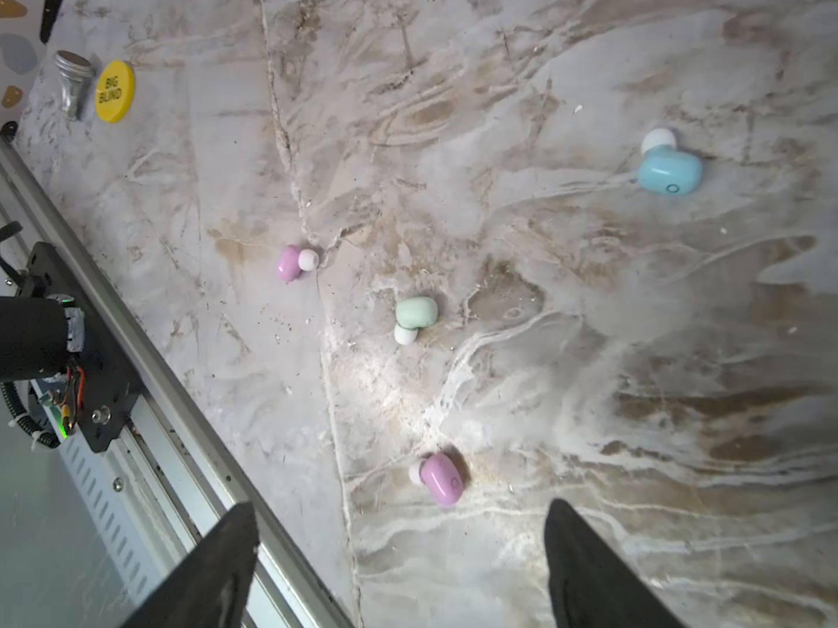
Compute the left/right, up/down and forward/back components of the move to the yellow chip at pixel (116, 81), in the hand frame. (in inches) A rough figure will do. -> 10 inches left, 4 inches up, 13 inches forward
